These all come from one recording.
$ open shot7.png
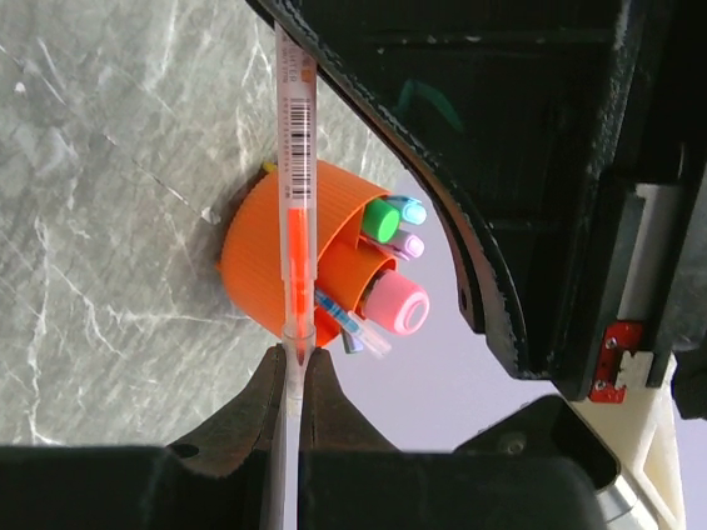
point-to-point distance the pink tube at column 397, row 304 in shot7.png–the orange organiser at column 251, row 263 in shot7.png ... 11.3 cm.
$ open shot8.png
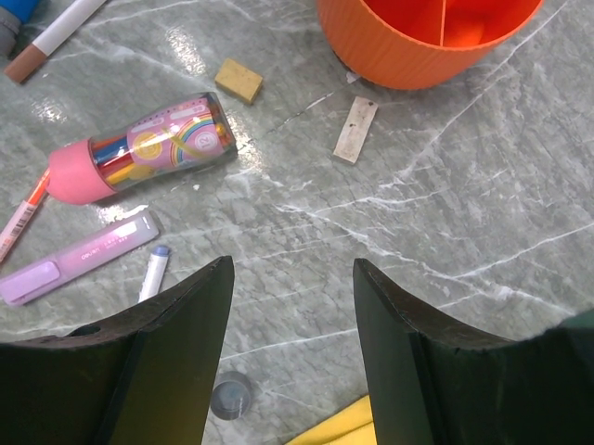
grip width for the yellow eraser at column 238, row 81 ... 3.4 cm.
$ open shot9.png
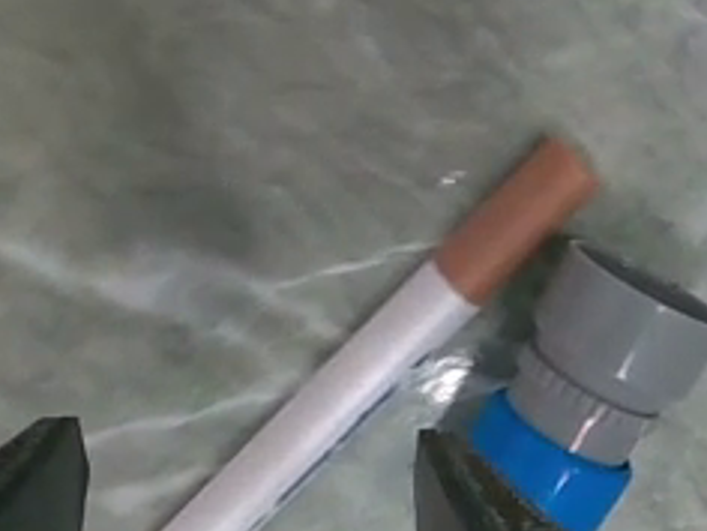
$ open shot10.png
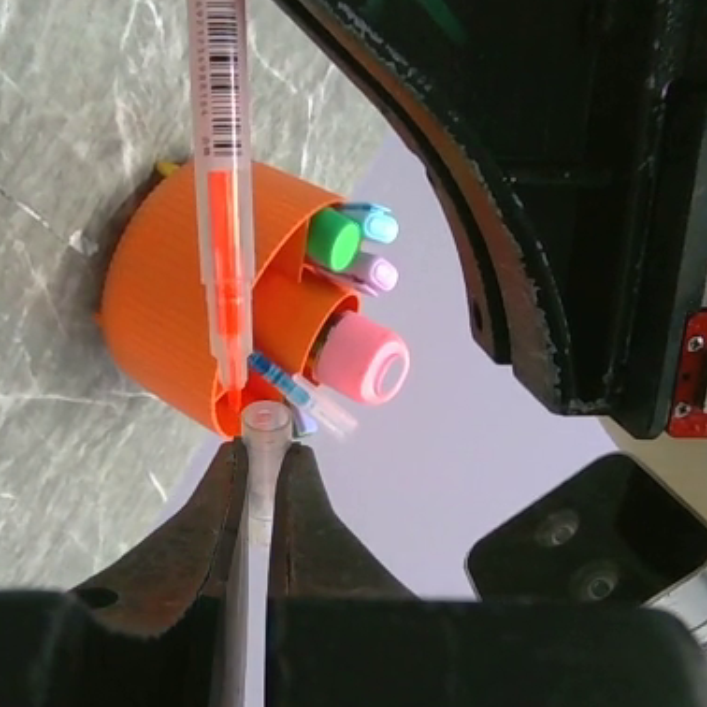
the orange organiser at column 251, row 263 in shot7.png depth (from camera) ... 36.2 cm.
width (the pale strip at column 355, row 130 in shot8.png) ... 2.0 cm.
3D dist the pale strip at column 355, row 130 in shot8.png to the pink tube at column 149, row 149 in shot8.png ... 15.8 cm.
